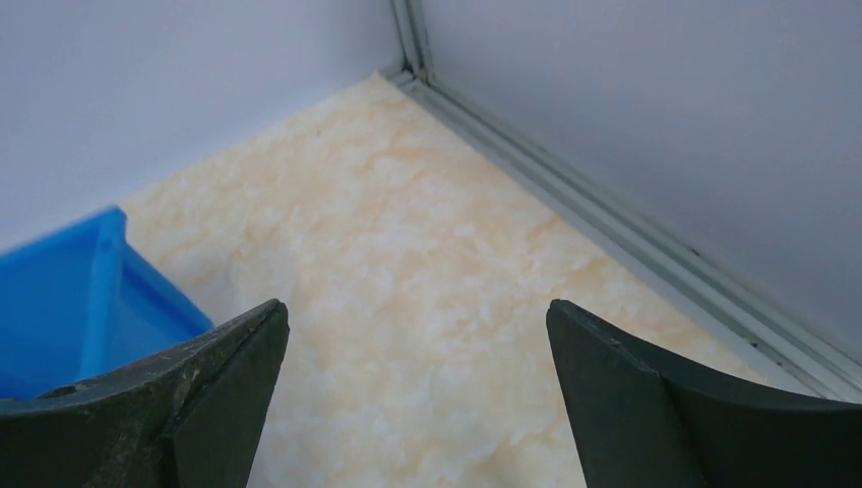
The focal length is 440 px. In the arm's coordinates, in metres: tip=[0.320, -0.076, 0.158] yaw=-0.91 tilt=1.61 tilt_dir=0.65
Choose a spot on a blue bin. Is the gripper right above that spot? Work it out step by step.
Blue bin: pixel (97, 312)
Spot straight below the gripper: (477, 446)
Error right in the picture ~ -0.177 m
Error up in the picture ~ 0.040 m
Picture right, in the arm's axes = (cos(yaw), sin(yaw)) = (cos(-0.91), sin(-0.91)) = (0.614, -0.790)
Picture up, in the arm's axes = (-sin(yaw), cos(yaw)) = (0.790, 0.614)
Move = error right * picture right + error up * picture up = -0.177 * (0.614, -0.790) + 0.040 * (0.790, 0.614) = (-0.077, 0.164) m
Target = tip + move = (0.320, -0.076) + (-0.077, 0.164) = (0.243, 0.088) m
Distance to move = sqrt((-0.077)**2 + 0.164**2) = 0.181 m
Lined up (within 0.02 m)? 0.181 >= 0.02, so no
